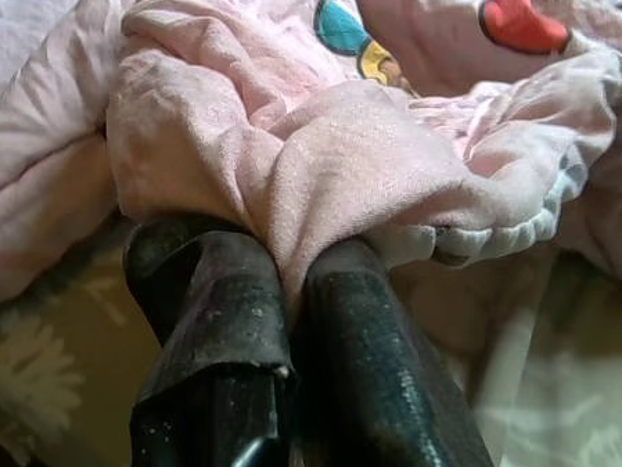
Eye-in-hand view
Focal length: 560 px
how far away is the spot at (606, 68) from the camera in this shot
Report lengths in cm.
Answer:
roughly 26.8 centimeters
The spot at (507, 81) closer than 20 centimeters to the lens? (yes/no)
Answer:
no
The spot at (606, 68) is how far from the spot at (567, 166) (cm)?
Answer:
roughly 7.7 centimeters
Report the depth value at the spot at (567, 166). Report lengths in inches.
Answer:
roughly 8.8 inches
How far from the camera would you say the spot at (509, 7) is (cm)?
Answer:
roughly 39.6 centimeters
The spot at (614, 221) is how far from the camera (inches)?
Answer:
roughly 13.9 inches
